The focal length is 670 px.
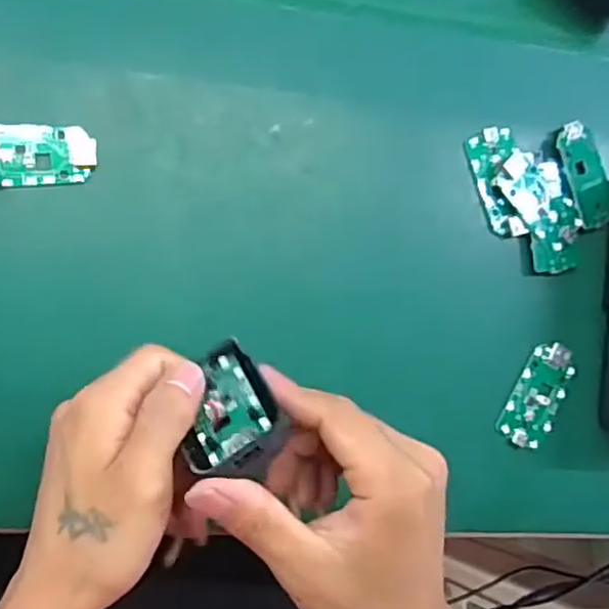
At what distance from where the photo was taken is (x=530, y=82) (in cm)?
44.4

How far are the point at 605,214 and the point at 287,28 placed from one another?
0.223m

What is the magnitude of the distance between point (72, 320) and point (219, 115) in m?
0.139

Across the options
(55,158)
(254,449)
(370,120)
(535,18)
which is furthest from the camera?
(535,18)

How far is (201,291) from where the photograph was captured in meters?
0.371

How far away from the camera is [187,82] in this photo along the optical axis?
0.373 m

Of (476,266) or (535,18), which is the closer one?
(476,266)

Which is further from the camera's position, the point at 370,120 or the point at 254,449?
the point at 370,120

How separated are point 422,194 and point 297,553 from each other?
23.6cm

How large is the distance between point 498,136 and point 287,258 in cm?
14.8

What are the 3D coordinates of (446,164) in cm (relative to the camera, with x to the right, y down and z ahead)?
(7.9, -8.0, 42.1)

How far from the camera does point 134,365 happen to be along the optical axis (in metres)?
0.286

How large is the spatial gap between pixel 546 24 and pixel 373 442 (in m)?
0.337

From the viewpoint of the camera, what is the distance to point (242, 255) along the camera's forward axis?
37.8 cm

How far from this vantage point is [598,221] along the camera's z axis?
0.445m

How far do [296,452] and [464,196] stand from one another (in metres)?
0.203

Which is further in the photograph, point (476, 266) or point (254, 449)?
point (476, 266)

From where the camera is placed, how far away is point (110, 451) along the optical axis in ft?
0.841

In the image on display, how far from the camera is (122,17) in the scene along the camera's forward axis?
36.2 centimetres

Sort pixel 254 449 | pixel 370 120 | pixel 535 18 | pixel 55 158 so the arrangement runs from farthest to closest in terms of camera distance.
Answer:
pixel 535 18 > pixel 370 120 > pixel 55 158 > pixel 254 449

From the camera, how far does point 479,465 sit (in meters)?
0.410

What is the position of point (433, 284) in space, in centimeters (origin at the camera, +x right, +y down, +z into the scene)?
(7.2, -1.0, 41.9)

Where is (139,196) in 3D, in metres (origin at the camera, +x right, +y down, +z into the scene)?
(-0.092, -0.058, 0.363)
